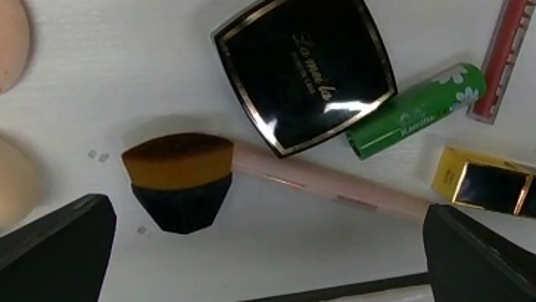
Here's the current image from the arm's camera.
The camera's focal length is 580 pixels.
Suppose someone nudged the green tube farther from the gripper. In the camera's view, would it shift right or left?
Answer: right
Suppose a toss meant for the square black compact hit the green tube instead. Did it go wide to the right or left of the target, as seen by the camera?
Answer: right
